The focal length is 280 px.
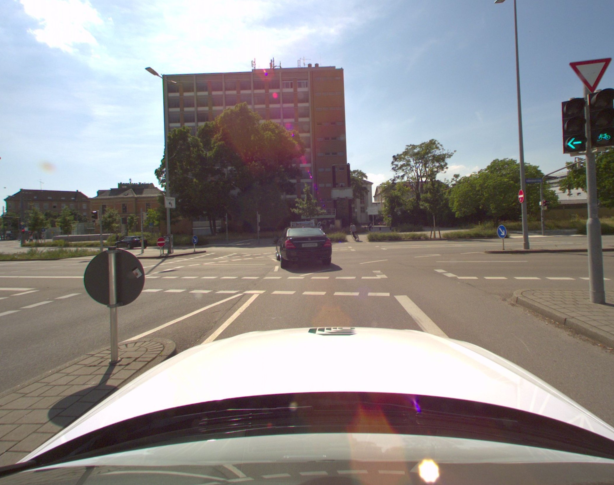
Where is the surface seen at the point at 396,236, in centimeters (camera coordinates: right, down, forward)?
(857, -58, 2658)

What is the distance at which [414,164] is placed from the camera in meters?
54.5

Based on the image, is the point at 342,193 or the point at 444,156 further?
the point at 444,156

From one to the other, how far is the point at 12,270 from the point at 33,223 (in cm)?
4956

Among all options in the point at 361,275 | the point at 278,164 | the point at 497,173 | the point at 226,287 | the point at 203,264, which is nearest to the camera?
the point at 226,287

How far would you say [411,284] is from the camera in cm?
662

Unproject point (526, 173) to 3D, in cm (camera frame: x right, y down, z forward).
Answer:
(1000, -310, 1207)

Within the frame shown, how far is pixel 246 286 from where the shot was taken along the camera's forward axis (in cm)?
734

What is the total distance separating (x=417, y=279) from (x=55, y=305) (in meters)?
8.17

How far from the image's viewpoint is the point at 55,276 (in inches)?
458

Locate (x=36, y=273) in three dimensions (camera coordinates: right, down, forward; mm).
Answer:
(-11346, 1249, 13070)

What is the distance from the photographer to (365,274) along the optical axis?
830cm

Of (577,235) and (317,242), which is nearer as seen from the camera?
(317,242)

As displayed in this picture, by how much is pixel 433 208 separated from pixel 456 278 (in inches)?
806

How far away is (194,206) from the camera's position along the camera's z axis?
37.5 meters

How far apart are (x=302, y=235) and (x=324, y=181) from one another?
58.6 m

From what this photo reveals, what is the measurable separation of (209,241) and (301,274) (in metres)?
34.3

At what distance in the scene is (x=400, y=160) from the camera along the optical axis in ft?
187

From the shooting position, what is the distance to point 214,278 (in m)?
9.12

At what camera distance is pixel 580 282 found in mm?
5668

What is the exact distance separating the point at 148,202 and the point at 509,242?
86.3 m

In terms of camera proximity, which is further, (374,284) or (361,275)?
(361,275)

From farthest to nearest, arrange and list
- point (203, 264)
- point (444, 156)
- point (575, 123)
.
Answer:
point (444, 156) > point (203, 264) > point (575, 123)
